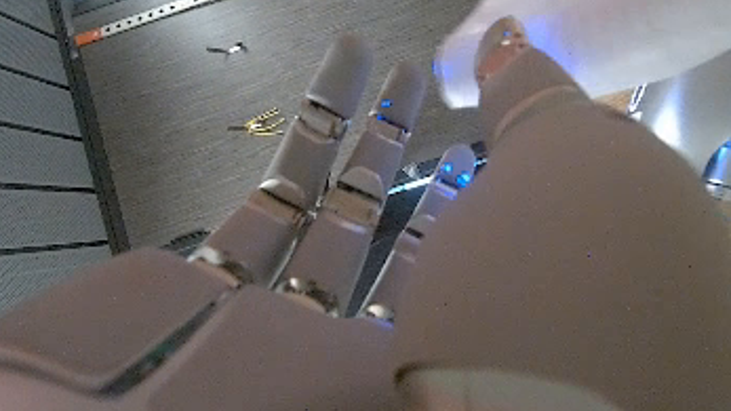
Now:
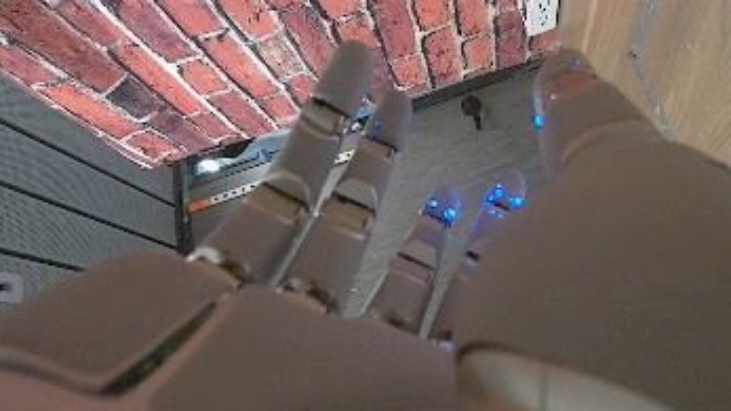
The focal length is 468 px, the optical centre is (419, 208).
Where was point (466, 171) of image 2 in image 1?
[398, 1]
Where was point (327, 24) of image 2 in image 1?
out of view
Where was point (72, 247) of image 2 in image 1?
out of view
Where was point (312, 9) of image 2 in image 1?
out of view
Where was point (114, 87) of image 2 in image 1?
out of view
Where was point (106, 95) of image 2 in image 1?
out of view
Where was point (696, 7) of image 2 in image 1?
out of view
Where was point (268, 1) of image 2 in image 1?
out of view
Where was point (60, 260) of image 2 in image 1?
out of view
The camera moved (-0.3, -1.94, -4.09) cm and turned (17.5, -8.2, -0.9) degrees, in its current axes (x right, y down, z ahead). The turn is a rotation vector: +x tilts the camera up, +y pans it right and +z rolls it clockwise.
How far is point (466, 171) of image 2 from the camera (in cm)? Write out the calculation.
Same point in image 1: (398, 1)
Lens distortion: small, but non-square pixels can throw off triangulation
Depth ≈ 199.2 cm
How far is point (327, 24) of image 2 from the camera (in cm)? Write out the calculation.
Same point in image 1: out of view, so can't triangulate
Depth ≈ 76.4 cm
